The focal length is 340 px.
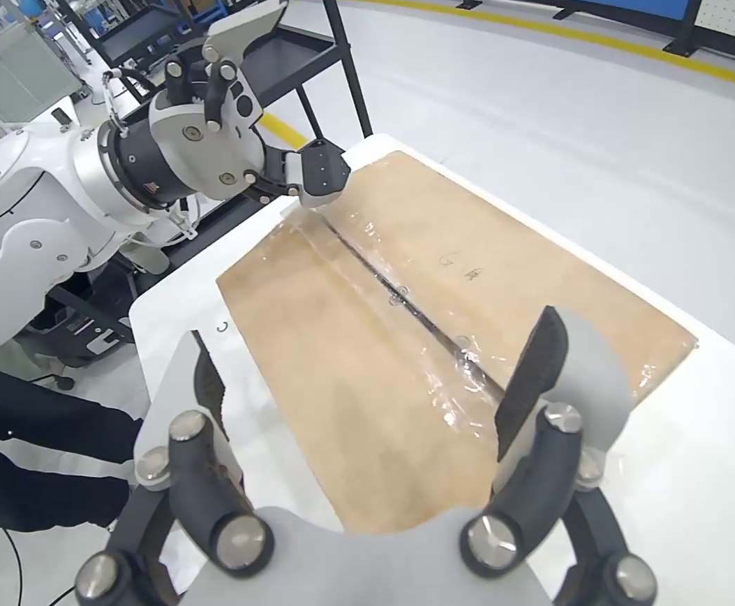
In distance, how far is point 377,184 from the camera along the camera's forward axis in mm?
340

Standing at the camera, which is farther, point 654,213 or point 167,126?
point 654,213

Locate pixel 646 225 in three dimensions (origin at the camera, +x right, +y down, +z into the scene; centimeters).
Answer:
(94.8, -25.8, 107.0)

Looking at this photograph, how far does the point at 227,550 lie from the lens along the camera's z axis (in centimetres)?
5.8

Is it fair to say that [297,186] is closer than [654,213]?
Yes

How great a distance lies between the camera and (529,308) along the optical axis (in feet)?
0.76

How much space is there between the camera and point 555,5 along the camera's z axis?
1869 mm

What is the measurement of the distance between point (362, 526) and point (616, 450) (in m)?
0.26

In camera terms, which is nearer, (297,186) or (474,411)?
(474,411)

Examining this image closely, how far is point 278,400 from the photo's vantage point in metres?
0.25

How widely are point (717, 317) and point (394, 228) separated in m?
1.14

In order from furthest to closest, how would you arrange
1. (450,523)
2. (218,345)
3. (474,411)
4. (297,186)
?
1. (218,345)
2. (297,186)
3. (474,411)
4. (450,523)

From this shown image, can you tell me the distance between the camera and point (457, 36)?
2.06 meters

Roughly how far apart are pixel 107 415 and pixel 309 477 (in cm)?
92.6

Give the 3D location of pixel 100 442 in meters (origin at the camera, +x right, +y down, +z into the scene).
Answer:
(-0.758, 0.399, 0.964)

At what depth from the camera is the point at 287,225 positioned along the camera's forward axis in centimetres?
34.0

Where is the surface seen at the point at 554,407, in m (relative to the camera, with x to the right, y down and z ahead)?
(0.040, 0.023, 0.072)

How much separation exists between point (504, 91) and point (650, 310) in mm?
1858

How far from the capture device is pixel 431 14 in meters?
2.33

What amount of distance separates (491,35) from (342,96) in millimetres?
1045

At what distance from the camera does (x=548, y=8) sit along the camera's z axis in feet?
6.52

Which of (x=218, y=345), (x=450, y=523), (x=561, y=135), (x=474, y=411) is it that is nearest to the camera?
(x=450, y=523)

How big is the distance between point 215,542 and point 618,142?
5.742 feet
